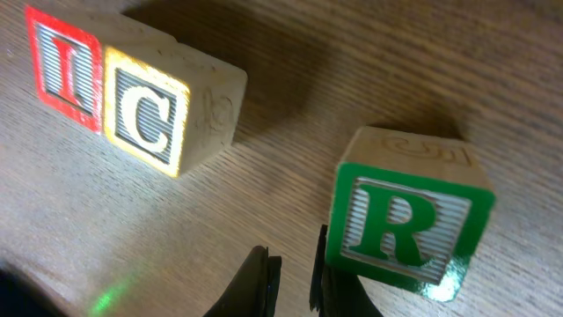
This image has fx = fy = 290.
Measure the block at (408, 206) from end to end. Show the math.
Real size ~ 4.0 cm
Edges: (384, 282), (431, 136)
Size in pixels = sqrt((431 - 384)**2 + (282 - 136)**2) = 153 px
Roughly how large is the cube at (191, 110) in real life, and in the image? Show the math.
Real size ~ 4.1 cm
Edges: (105, 110), (239, 110)
Size in pixels = 239 - 105 = 134 px
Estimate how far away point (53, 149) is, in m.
0.159
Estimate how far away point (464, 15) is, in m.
0.068
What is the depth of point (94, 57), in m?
0.079
